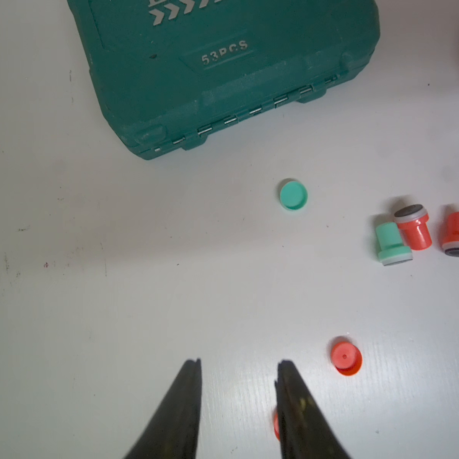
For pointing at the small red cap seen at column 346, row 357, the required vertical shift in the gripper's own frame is down.
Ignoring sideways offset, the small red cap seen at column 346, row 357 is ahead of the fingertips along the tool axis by 9.7 centimetres.
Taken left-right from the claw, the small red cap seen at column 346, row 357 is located 9.7 centimetres to the right.
